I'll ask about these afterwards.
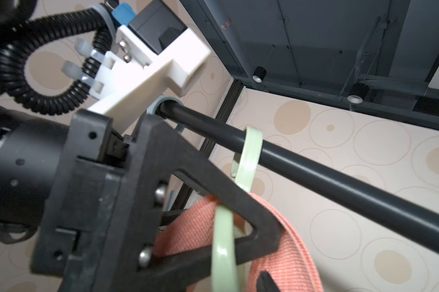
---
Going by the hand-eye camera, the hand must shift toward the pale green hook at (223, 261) up.
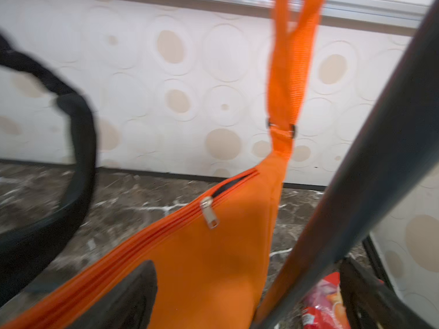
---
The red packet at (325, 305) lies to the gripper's right.
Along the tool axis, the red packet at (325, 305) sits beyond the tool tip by 6 inches.
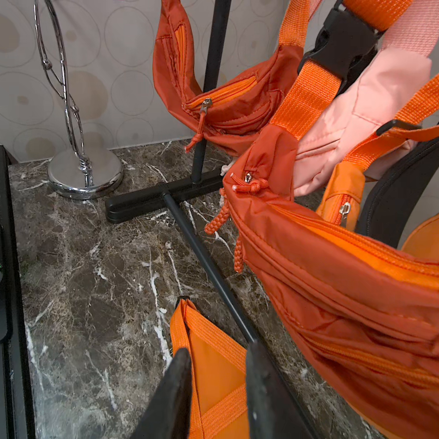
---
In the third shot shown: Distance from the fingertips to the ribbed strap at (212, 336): 11 inches.
